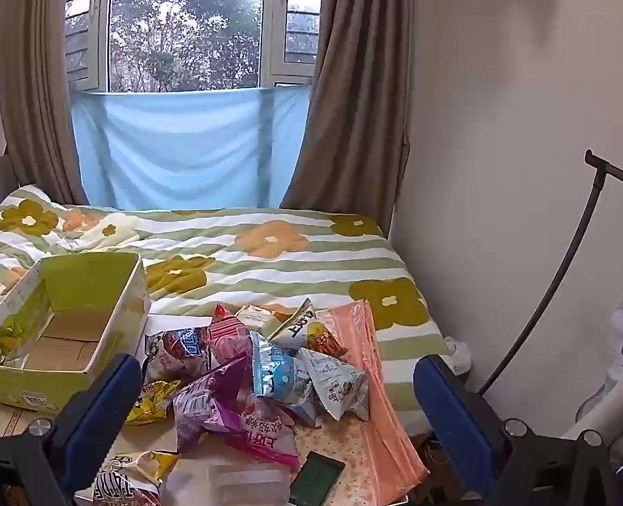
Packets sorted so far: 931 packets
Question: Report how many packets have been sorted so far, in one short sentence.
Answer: So far, 931 packets have been sorted.

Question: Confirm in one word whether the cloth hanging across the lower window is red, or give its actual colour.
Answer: Blue

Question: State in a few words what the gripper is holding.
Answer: Nothing, it is empty

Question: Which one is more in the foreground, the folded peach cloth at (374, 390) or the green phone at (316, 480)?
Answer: The green phone

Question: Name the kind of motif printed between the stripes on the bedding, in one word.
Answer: Flowers

